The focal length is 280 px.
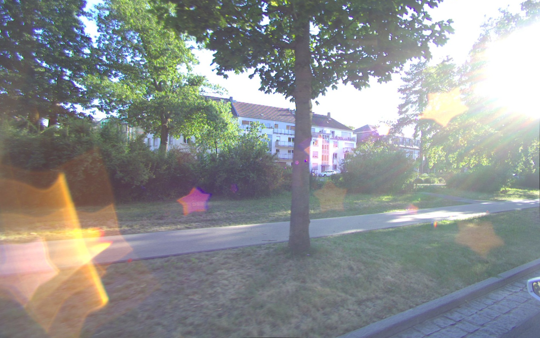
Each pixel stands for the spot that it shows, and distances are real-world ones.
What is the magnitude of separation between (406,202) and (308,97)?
937cm

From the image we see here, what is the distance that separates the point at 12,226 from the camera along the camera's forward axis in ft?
18.4

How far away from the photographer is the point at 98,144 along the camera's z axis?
7560 millimetres

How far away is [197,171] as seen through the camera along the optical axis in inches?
433

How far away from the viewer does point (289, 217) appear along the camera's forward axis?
781cm

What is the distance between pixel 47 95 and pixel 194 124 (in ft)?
56.4

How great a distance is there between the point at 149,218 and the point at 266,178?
5018mm

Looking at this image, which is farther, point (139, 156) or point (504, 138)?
point (504, 138)

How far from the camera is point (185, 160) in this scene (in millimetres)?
9936

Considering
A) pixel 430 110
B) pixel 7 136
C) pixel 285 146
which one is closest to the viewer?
pixel 7 136

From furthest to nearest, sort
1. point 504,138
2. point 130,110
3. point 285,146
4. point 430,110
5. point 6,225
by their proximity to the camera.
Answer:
point 285,146
point 430,110
point 130,110
point 504,138
point 6,225

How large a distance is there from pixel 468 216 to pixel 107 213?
9966 millimetres

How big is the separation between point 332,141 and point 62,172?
218 ft

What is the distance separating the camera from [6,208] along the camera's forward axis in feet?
21.4

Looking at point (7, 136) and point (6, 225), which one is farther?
point (7, 136)

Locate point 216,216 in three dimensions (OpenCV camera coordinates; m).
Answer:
(-1.50, 1.17, 7.42)

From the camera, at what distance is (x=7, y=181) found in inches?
308

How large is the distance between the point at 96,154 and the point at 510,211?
509 inches

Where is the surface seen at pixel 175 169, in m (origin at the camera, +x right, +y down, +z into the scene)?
(-3.30, -0.04, 9.46)

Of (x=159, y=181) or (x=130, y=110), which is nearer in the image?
(x=159, y=181)

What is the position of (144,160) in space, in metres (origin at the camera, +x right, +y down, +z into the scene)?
(-4.09, -0.32, 8.91)

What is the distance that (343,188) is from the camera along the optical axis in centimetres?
1412

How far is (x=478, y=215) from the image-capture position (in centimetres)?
862
